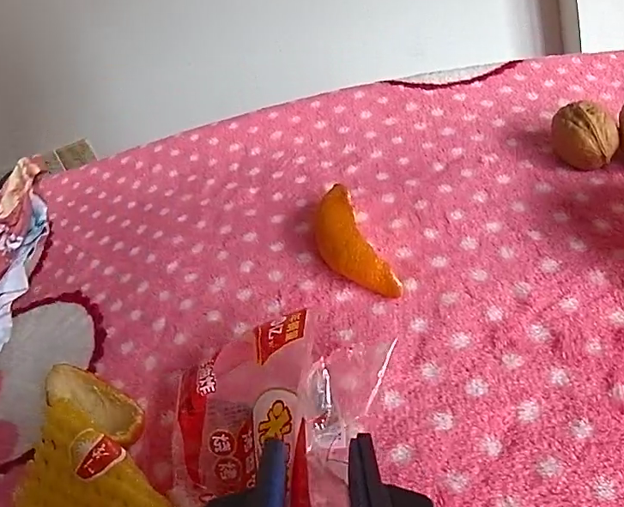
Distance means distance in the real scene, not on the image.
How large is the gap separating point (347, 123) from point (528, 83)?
113 mm

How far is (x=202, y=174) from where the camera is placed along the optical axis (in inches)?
12.67

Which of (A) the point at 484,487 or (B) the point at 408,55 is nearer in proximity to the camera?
(A) the point at 484,487

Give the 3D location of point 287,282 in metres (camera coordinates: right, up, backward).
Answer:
(-0.011, -0.012, -0.224)

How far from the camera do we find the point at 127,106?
101.1 centimetres

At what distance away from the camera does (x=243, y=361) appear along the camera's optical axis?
0.158m

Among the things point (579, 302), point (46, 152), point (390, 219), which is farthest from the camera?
point (46, 152)

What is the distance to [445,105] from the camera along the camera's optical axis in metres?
0.296

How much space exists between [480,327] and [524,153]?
4.53 inches

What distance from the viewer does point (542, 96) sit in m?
0.279

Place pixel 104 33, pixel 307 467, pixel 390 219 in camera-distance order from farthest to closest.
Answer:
pixel 104 33 > pixel 390 219 > pixel 307 467

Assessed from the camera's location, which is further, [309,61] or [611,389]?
[309,61]

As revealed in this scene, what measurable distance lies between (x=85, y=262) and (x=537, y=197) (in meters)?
0.245

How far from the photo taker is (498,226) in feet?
0.699

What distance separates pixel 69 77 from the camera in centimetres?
96.5

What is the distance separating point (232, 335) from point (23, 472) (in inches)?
4.19

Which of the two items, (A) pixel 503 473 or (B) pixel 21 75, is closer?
(A) pixel 503 473

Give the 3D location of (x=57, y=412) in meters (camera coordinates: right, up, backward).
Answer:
(-0.084, -0.050, -0.154)

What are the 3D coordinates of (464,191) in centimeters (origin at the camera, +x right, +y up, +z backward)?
(7.0, 3.0, -23.7)

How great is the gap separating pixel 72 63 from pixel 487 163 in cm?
96.5

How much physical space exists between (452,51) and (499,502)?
36.85 inches

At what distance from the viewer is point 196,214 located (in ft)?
0.953

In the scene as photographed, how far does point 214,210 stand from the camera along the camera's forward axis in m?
0.287
